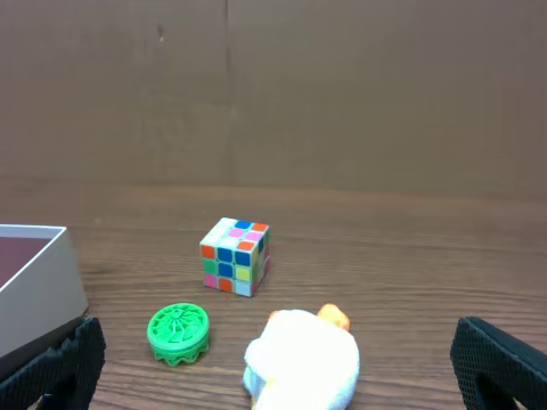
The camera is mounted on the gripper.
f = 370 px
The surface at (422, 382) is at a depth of 0.294 meters.
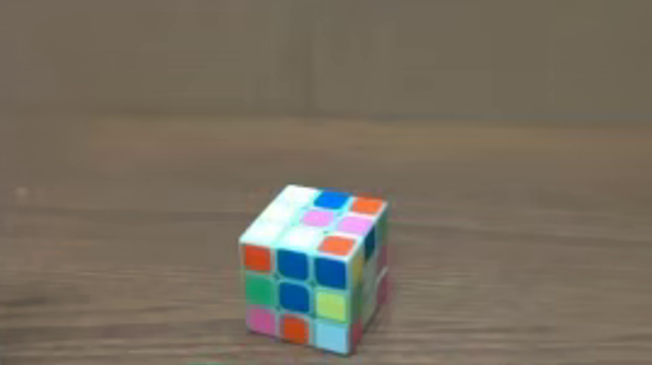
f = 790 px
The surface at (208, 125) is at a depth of 0.638 meters.
